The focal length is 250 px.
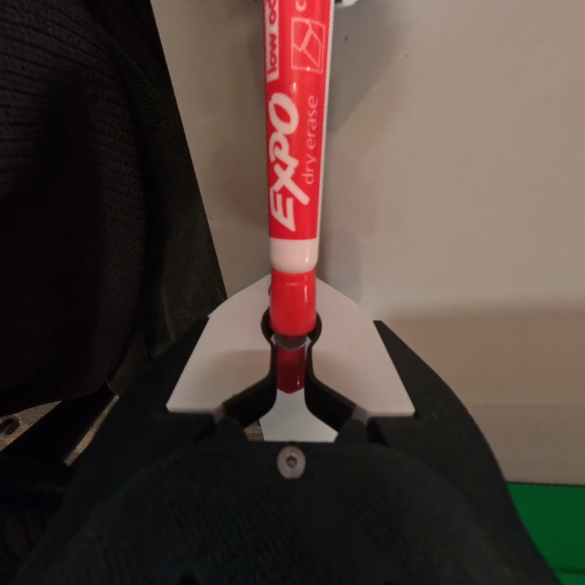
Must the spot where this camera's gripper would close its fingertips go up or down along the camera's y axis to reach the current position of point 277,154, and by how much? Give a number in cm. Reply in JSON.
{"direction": "up", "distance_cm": 3.0}

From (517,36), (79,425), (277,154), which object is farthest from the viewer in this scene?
(79,425)

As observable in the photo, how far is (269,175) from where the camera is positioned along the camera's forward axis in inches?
2.74

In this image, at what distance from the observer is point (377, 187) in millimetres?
129

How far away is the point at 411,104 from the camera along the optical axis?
116 millimetres

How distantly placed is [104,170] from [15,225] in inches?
2.18

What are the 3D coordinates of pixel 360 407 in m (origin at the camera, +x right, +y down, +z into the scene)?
(0.018, 0.031, 0.065)

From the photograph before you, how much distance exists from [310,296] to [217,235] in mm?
87

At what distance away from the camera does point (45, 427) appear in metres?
0.248

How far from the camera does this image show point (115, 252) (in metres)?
0.176

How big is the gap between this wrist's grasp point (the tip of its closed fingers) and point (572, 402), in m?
0.195

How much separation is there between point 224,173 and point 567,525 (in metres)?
0.296

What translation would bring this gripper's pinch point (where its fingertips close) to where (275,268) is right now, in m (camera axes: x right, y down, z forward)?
(-0.005, -0.001, -0.066)

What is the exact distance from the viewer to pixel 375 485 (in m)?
0.047

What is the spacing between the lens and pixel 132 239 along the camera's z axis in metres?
0.176

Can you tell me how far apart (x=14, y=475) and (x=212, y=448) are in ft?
0.784

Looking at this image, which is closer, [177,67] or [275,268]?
[275,268]

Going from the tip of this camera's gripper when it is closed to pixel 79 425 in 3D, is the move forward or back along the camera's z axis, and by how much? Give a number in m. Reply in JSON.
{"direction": "forward", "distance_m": 0.120}

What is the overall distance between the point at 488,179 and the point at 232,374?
14.9 centimetres

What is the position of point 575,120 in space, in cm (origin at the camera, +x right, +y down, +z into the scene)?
(12.8, -7.8, 11.1)

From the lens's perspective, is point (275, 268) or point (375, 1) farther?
point (375, 1)

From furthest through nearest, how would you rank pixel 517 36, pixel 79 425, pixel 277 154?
1. pixel 79 425
2. pixel 517 36
3. pixel 277 154

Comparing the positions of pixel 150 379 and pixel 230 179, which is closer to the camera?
pixel 150 379

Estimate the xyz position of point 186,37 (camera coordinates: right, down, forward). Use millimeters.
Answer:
(-50, -121, 116)

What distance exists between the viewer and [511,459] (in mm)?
176

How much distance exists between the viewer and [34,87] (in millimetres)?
117

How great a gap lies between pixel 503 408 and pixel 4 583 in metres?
0.313
